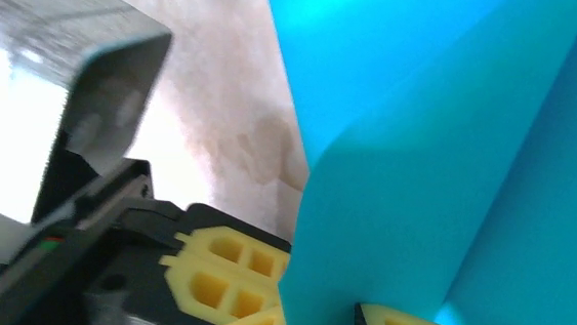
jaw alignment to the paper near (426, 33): Right by 2.1 centimetres, up by 6.1 centimetres
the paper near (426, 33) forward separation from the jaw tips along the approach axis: 2.4 centimetres
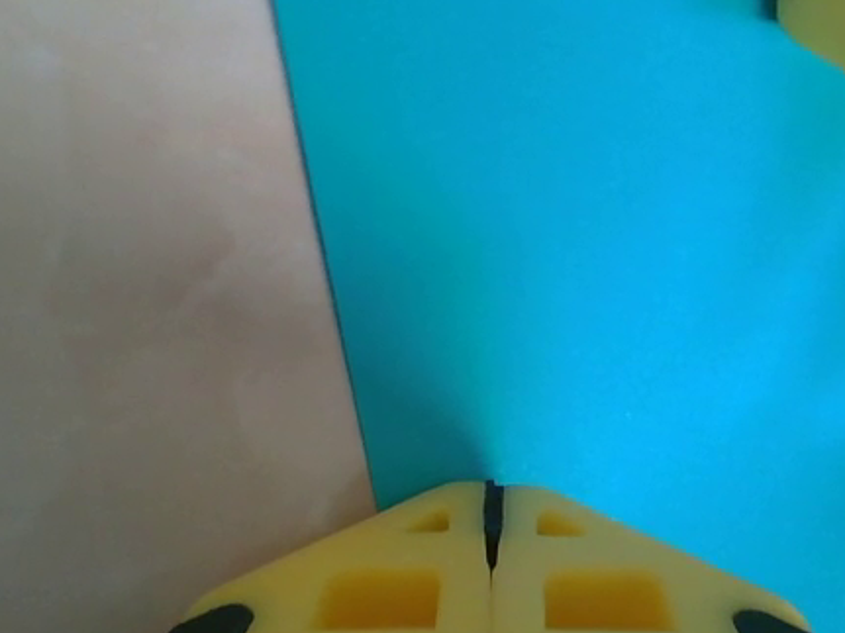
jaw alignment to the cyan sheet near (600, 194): Right by 1.4 centimetres, up by 3.4 centimetres
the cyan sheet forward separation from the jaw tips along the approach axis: 2.2 centimetres
